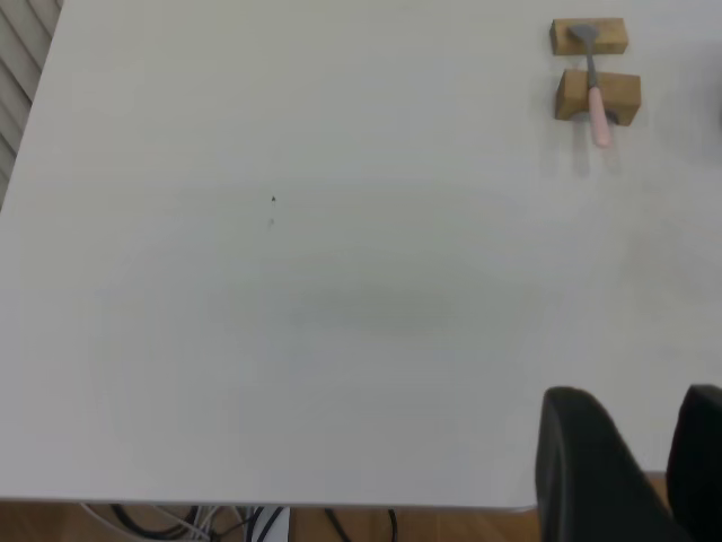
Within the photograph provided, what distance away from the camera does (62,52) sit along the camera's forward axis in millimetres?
653

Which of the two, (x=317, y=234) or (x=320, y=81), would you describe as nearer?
(x=317, y=234)

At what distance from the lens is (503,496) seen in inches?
18.26

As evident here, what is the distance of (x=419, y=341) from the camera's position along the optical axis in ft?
1.687

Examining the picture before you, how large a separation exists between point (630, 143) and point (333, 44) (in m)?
0.280

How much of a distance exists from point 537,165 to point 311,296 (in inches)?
8.64

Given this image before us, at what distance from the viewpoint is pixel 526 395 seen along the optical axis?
1.618ft

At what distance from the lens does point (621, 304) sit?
20.53 inches

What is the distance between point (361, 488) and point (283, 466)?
0.182 ft

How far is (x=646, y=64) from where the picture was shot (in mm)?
623

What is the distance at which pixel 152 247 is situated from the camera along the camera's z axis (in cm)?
55.7

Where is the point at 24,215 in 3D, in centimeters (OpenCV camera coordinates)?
(-28.3, -5.3, 57.4)

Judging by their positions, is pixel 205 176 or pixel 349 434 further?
pixel 205 176

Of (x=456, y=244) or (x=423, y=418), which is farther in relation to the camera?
(x=456, y=244)

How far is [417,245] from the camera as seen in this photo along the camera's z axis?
55.0 centimetres

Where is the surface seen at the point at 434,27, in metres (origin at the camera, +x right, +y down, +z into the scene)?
(0.062, -0.236, 0.652)

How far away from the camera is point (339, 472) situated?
0.474 metres

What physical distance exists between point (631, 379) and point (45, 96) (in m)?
0.550

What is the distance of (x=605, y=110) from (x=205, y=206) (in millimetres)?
341

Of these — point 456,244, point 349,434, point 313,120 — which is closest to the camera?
point 349,434

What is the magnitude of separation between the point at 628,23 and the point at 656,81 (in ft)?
0.236

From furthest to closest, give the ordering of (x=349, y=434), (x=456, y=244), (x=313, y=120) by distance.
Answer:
(x=313, y=120) → (x=456, y=244) → (x=349, y=434)

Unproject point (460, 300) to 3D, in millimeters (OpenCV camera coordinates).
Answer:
(70, 17, 527)
